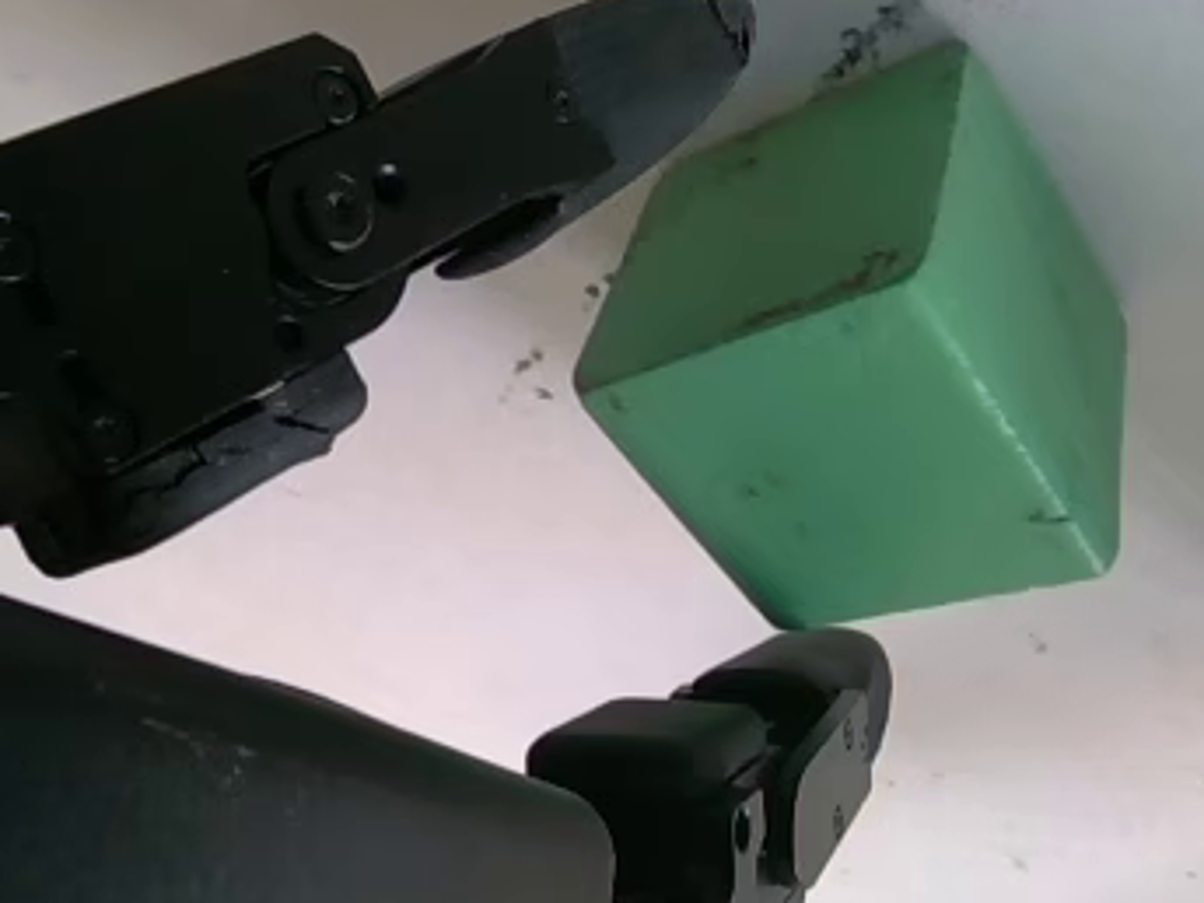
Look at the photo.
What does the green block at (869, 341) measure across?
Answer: Around 6.7 centimetres.
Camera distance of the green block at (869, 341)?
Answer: Around 14.6 centimetres.
